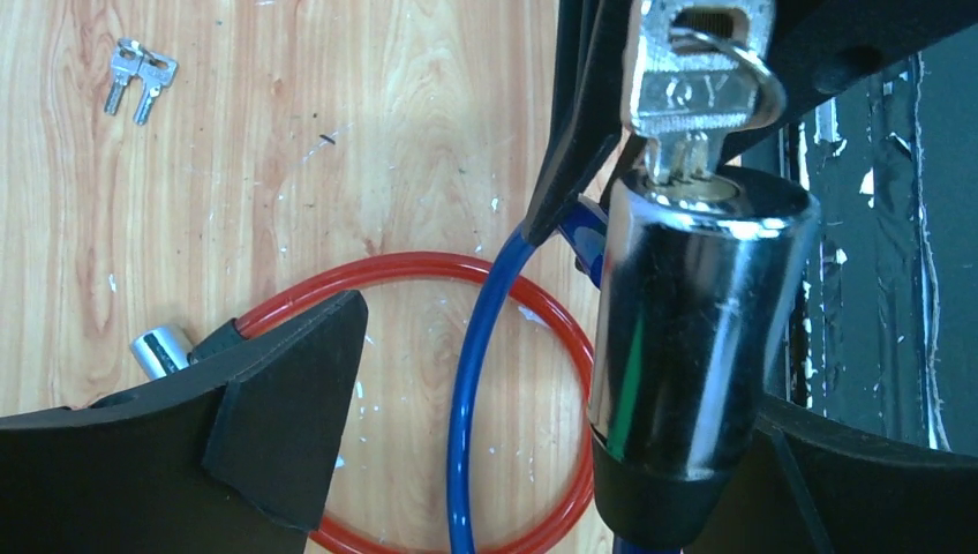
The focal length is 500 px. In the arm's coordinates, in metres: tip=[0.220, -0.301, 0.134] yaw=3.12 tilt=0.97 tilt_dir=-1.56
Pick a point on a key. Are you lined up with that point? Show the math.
Key: at (157, 69)
Going straight down, the gripper lands at: (508, 338)
Error right in the picture ~ -0.200 m
Error up in the picture ~ 0.147 m
Picture right, in the arm's axes = (cos(yaw), sin(yaw)) = (cos(3.12), sin(3.12)) = (-1.000, 0.022)
Picture up, in the arm's axes = (-sin(yaw), cos(yaw)) = (-0.022, -1.000)
Move = error right * picture right + error up * picture up = -0.200 * (-1.000, 0.022) + 0.147 * (-0.022, -1.000) = (0.197, -0.151) m
New position = tip + move = (0.220, -0.301) + (0.197, -0.151) = (0.417, -0.452) m
Length of the move = sqrt(0.197**2 + (-0.151)**2) = 0.248 m
Lined up (within 0.02 m)? 0.248 >= 0.02, so no
